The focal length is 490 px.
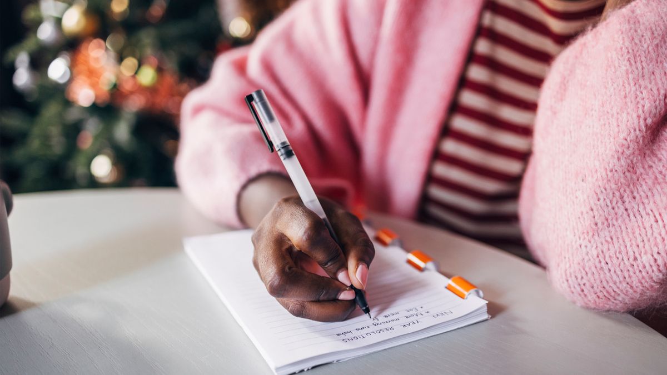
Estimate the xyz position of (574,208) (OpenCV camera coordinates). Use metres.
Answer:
(0.21, 0.02, 0.42)

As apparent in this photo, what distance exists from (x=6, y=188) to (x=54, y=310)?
114 millimetres

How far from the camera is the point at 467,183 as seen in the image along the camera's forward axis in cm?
71

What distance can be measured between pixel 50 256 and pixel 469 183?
0.54 m

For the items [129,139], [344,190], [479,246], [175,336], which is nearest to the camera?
[175,336]

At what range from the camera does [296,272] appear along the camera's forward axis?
372 mm

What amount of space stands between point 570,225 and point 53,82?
1382mm

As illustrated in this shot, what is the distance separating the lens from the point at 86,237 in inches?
22.3

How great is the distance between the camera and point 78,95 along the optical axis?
4.44 feet

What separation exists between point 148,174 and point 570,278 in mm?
1286

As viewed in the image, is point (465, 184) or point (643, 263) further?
point (465, 184)

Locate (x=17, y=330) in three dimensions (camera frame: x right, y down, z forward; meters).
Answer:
(-0.24, 0.11, 0.38)

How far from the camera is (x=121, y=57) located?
1.36 metres

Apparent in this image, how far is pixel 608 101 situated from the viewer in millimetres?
407

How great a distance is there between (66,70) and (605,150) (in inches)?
52.8

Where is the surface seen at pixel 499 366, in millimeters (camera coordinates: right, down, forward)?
(115, 124, 339)

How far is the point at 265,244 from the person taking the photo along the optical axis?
0.41 m

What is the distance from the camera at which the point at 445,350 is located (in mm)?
359

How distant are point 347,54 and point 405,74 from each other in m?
0.09

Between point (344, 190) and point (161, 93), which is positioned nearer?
point (344, 190)

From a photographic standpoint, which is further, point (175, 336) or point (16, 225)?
point (16, 225)

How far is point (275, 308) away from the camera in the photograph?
0.40 m

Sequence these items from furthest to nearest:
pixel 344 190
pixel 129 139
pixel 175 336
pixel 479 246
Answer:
pixel 129 139
pixel 344 190
pixel 479 246
pixel 175 336
